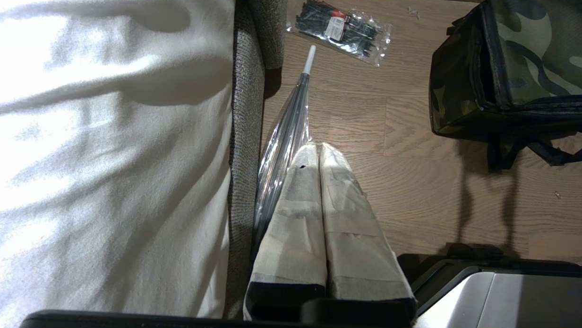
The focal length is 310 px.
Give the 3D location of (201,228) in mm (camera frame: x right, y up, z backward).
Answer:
(-73, -53, -246)

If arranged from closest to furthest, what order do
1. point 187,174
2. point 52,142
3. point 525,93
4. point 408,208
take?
1. point 52,142
2. point 187,174
3. point 525,93
4. point 408,208

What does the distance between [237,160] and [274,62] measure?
250 mm

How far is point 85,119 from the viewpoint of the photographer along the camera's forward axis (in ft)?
0.391

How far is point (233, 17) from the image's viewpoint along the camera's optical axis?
0.313 metres

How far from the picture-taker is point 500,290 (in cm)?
38.1

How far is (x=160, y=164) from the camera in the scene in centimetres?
16.7

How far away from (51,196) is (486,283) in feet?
1.486

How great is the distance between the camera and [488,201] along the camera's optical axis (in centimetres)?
65.5

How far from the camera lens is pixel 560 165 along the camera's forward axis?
0.658m

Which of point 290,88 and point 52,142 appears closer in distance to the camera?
point 52,142

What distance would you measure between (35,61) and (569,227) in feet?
2.925

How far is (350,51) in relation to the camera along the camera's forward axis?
69.4 centimetres

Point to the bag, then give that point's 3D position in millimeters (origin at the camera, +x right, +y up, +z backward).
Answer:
(518, 65), at (369, 160, -496)

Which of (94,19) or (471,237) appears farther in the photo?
(471,237)

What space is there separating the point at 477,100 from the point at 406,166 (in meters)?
0.199

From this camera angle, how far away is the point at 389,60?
2.265 ft

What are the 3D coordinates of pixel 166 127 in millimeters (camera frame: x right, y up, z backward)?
(-71, 21, -172)
